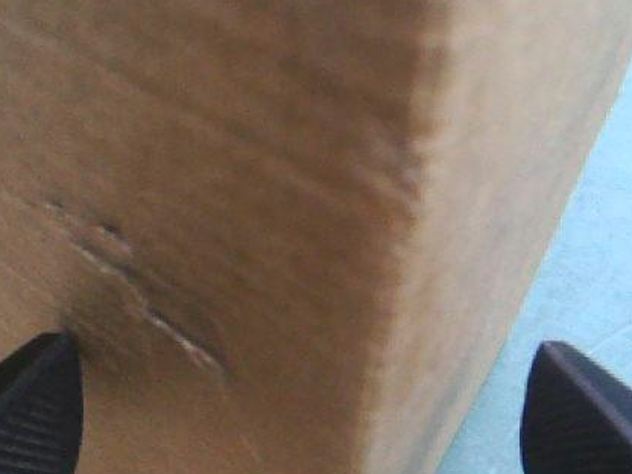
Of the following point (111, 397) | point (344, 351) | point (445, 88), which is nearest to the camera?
point (445, 88)

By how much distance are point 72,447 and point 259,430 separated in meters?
0.032

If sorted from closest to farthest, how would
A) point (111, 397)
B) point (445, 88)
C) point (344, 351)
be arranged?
point (445, 88) → point (344, 351) → point (111, 397)

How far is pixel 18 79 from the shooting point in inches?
3.38

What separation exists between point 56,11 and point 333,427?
58mm

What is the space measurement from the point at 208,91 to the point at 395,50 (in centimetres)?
2.0

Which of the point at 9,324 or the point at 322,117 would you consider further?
the point at 9,324

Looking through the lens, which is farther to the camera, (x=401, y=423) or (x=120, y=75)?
(x=401, y=423)

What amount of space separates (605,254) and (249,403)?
0.564ft

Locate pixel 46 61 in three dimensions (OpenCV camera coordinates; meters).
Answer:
(-0.029, -0.019, 0.081)

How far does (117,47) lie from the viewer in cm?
7.3

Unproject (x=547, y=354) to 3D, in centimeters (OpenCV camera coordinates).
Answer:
(3.4, 1.7, 11.5)

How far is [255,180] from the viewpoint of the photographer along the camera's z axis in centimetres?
7.4

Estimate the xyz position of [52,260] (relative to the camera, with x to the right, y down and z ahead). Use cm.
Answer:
(-3.9, 0.3, 11.1)

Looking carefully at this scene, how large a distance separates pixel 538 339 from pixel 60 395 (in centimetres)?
15.7

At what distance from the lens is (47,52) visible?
79mm

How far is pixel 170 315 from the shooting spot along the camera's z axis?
100mm

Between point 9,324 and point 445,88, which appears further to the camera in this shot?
point 9,324

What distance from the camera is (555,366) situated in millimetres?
111

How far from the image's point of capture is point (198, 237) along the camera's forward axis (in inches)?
3.35

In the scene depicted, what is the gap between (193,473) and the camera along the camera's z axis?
0.442 feet

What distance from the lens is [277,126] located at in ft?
0.223

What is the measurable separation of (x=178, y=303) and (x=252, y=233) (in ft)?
0.075
